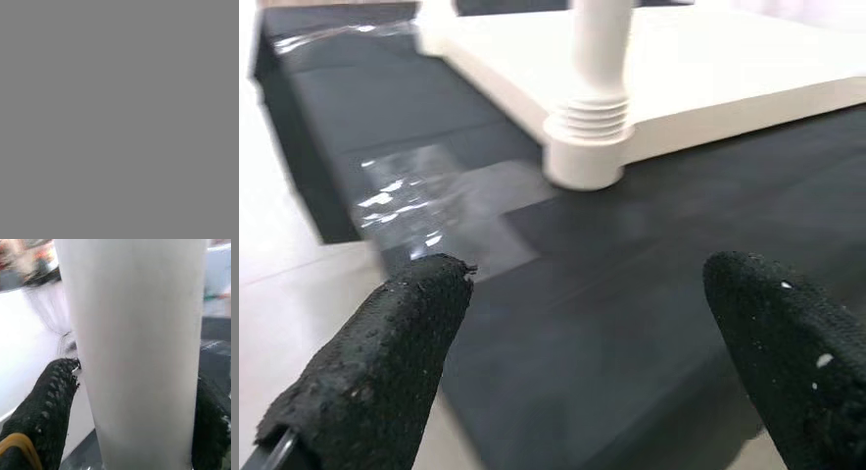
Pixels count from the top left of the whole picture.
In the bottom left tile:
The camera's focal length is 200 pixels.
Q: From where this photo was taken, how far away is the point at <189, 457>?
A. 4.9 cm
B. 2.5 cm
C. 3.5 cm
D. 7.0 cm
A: D. 7.0 cm
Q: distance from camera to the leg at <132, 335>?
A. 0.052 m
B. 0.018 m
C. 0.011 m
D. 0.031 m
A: A. 0.052 m
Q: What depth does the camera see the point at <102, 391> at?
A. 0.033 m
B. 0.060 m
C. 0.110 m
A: B. 0.060 m
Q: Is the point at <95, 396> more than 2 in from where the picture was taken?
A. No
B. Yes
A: B. Yes
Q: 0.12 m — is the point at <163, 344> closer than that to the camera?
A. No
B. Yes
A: B. Yes
